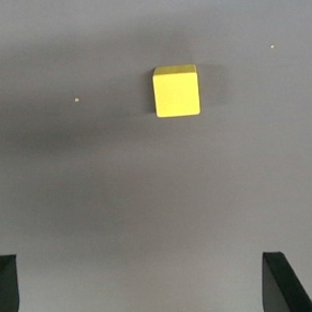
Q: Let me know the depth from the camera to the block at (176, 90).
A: 46.4 cm.
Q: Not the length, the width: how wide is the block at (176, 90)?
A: 5.2 cm.
